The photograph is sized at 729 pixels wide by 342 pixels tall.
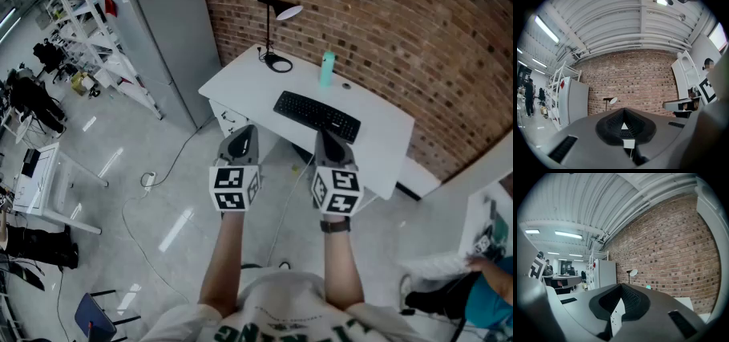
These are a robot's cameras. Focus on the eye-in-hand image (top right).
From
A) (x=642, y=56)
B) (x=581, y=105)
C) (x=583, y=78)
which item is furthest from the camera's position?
(x=583, y=78)

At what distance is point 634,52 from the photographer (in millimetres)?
1218

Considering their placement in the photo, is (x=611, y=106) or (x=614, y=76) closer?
(x=611, y=106)

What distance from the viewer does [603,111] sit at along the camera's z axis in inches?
38.54

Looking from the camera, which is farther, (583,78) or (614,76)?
(583,78)

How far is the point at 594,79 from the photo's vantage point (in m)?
1.200

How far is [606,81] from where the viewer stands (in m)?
1.133

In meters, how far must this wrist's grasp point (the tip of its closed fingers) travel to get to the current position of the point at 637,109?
0.932

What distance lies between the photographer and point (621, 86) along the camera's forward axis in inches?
41.46

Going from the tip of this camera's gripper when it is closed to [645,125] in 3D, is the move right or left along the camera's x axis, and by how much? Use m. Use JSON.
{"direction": "right", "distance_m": 0.019}

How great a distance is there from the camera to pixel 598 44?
0.982 metres

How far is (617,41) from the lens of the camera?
1052 millimetres

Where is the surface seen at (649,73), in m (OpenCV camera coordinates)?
(0.583, -0.246, 1.018)

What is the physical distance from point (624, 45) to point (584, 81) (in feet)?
4.846

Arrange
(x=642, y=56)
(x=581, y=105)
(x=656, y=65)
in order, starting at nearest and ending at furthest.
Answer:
(x=581, y=105), (x=656, y=65), (x=642, y=56)

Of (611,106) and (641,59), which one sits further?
(641,59)

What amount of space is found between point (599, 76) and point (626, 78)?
0.679m

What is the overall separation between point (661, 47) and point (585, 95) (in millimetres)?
2331

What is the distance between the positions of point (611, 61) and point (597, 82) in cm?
67.5

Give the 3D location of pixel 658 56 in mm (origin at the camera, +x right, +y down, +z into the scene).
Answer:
(965, -760, 1081)

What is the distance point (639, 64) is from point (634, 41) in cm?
60.2

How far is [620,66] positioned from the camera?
1165 mm

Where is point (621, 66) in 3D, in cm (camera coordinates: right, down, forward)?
(-5.1, -44.6, 116.6)

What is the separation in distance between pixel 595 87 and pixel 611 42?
1245mm

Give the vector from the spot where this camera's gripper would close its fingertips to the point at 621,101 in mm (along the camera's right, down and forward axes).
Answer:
(-50, 298, 866)

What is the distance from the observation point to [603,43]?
1.058m

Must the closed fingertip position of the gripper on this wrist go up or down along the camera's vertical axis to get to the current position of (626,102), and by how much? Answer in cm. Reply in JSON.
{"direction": "down", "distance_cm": 30.5}
